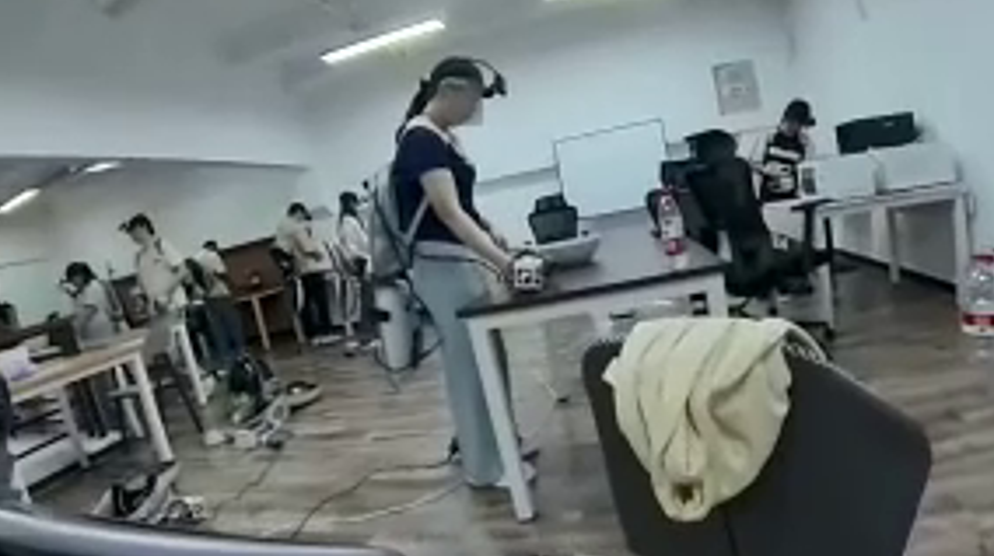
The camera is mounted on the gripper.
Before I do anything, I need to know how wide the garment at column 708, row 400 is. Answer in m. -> approx. 0.176 m
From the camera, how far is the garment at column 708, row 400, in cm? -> approx. 44.8 cm
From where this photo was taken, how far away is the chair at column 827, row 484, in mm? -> approx. 486 mm
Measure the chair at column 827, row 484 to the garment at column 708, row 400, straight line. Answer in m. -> approx. 0.179 m
